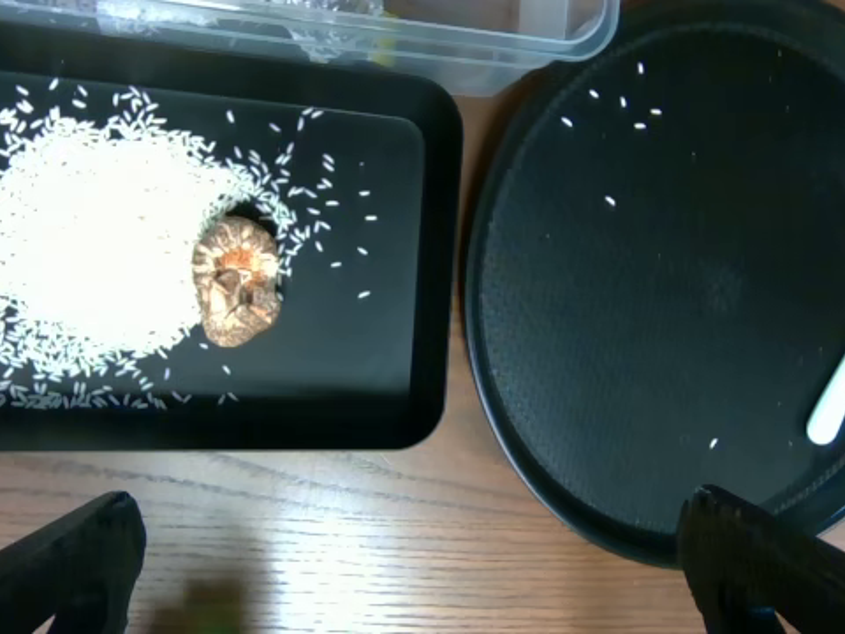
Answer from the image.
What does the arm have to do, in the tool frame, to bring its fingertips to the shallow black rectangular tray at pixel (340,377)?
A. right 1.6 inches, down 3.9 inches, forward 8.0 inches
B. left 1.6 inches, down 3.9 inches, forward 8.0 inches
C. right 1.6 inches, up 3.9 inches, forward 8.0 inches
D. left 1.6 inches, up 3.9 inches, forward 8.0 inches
B.
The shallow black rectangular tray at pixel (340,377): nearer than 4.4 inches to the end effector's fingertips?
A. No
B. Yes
A.
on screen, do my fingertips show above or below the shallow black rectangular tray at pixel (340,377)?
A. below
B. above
A.
